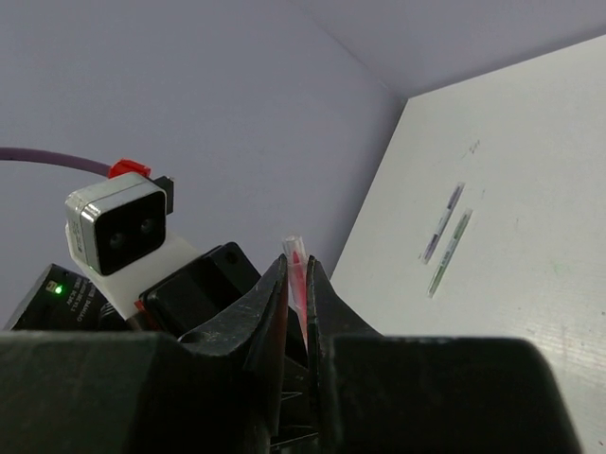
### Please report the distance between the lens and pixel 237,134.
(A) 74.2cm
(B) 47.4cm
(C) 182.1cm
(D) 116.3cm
(A) 74.2cm

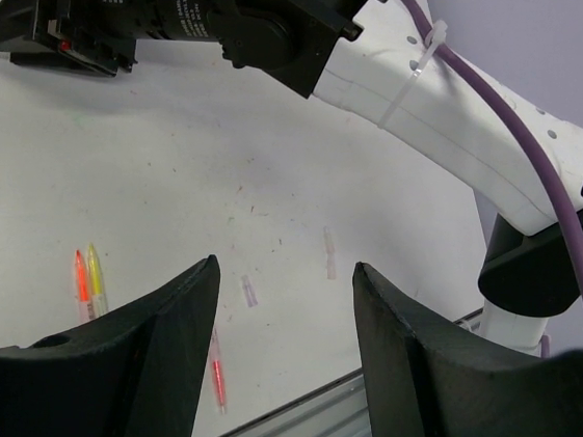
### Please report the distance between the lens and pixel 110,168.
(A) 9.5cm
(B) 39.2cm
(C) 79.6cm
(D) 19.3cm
(B) 39.2cm

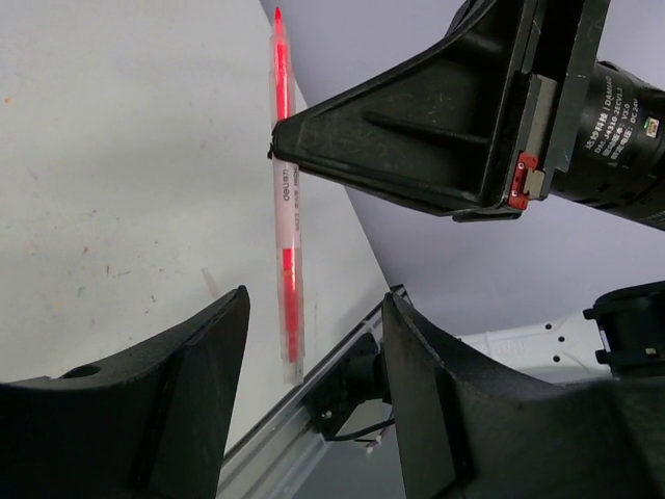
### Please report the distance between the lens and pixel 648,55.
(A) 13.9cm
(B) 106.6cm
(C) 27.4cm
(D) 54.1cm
(D) 54.1cm

